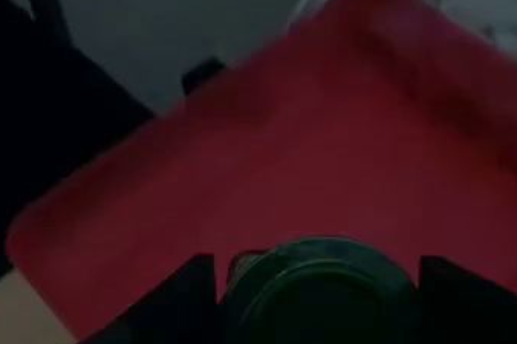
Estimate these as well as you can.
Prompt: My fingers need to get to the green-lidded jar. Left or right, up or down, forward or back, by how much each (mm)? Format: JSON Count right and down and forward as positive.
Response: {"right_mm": -3, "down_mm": 0, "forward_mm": -18}

